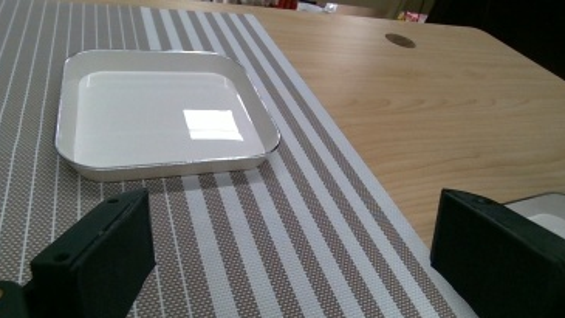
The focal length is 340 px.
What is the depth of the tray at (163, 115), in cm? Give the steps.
Real span ≈ 15.4 cm
Edges: (59, 115), (268, 115)
Span in pixels = 268 - 59 = 209 px
Depth = focal length × real span / span in pixels = 340 × 15.4 / 209 = 25.1 cm
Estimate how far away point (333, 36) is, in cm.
46.8
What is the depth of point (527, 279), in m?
0.063
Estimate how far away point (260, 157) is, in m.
0.239
